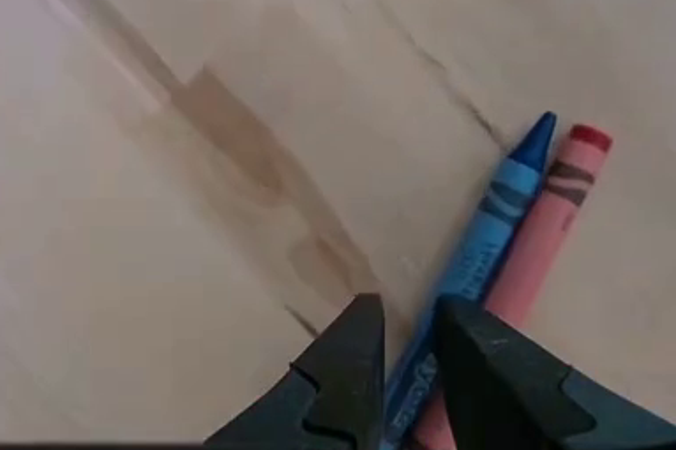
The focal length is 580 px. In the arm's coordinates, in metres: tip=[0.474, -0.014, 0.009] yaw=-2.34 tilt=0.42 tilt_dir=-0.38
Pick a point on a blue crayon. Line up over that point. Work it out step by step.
Blue crayon: at (498, 217)
Where the gripper would land: (425, 321)
Error right in the picture: about 0.014 m
Error up in the picture: about 0.021 m
Picture right, in the arm's axes = (cos(yaw), sin(yaw)) = (cos(-2.34), sin(-2.34)) = (-0.696, -0.718)
Picture up, in the arm's axes = (-sin(yaw), cos(yaw)) = (0.718, -0.696)
Move = error right * picture right + error up * picture up = 0.014 * (-0.696, -0.718) + 0.021 * (0.718, -0.696) = (0.005, -0.025) m
Target = tip + move = (0.474, -0.014) + (0.005, -0.025) = (0.479, -0.039) m
Distance to move = sqrt(0.005^2 + (-0.025)^2) = 0.025 m
Lined up before moving (within 0.02 m)? 0.025 >= 0.02, so no
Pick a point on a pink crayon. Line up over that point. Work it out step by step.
Pink crayon: at (563, 198)
Where the gripper would land: (425, 321)
Error right in the picture: about 0.027 m
Error up in the picture: about 0.025 m
Picture right, in the arm's axes = (cos(yaw), sin(yaw)) = (cos(-2.34), sin(-2.34)) = (-0.696, -0.718)
Picture up, in the arm's axes = (-sin(yaw), cos(yaw)) = (0.718, -0.696)
Move = error right * picture right + error up * picture up = 0.027 * (-0.696, -0.718) + 0.025 * (0.718, -0.696) = (-0.001, -0.037) m
Target = tip + move = (0.474, -0.014) + (-0.001, -0.037) = (0.473, -0.051) m
Distance to move = sqrt((-0.001)^2 + (-0.037)^2) = 0.037 m
Lined up before moving (within 0.02 m)? 0.037 >= 0.02, so no
